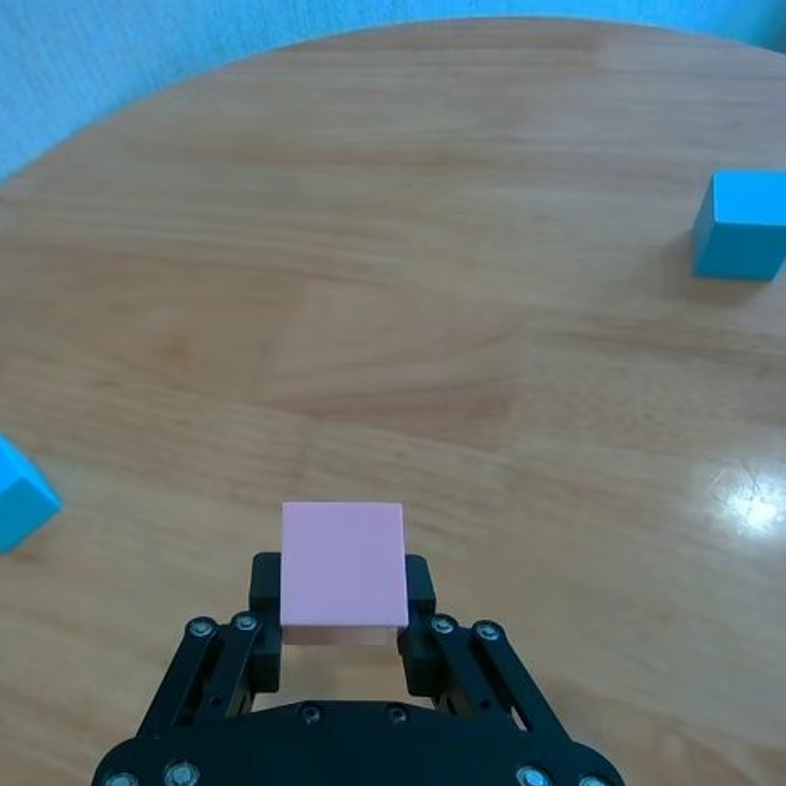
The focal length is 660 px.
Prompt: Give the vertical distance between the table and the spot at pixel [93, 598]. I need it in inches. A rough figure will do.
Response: 0

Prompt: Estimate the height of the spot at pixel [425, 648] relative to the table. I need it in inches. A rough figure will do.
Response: 3

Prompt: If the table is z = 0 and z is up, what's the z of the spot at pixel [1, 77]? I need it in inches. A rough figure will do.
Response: 2

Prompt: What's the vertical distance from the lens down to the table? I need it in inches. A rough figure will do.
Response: 9

